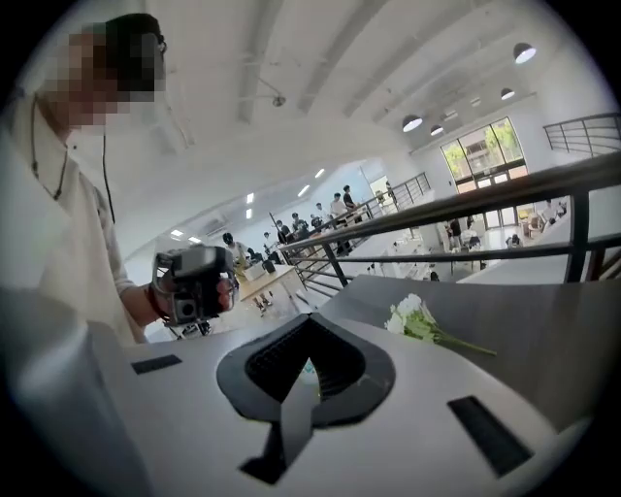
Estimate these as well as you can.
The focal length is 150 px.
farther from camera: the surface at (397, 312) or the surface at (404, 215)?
the surface at (404, 215)
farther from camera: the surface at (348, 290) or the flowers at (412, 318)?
the surface at (348, 290)
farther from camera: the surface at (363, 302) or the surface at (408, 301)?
the surface at (363, 302)
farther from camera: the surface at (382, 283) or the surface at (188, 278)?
the surface at (382, 283)
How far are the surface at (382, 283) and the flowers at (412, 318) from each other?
about 30 cm
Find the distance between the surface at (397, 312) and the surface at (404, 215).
about 36 cm
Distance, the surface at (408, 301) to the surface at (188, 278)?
about 44 cm
